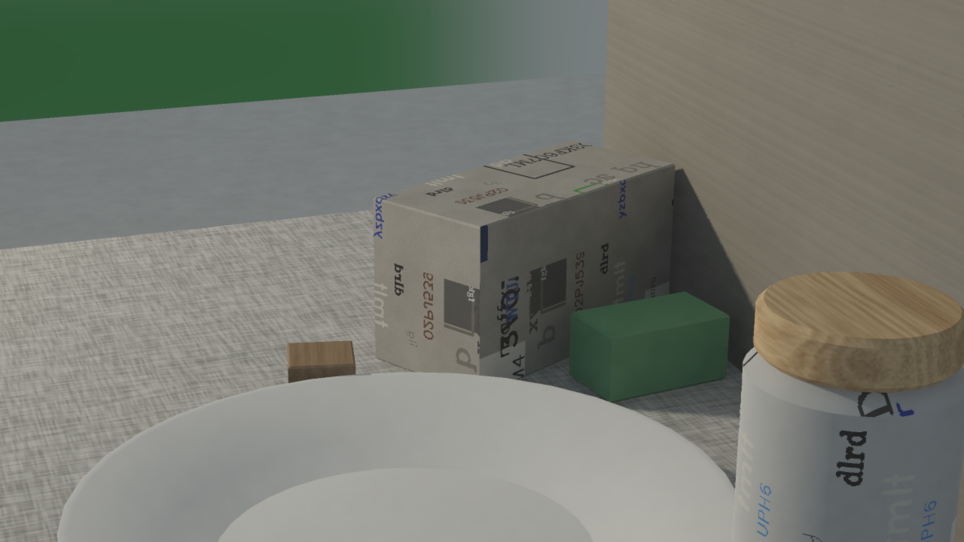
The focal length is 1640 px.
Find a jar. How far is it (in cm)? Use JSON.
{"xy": [851, 412], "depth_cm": 42.5}
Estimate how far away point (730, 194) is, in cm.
71.3
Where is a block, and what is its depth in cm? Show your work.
Pixel: (648, 346)
Opposite edges: (569, 361), (728, 332)
Size in pixels = √((728 − 569)² + (361 − 332)²) = 162 px
True size ≈ 6.9 cm
Distance from the camera = focal length × true size / size in pixels = 1640 × 6.9 / 162 = 69.9 cm
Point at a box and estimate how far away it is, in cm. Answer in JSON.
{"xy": [517, 257], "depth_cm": 68.8}
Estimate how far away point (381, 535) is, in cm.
56.7
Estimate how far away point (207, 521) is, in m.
0.571
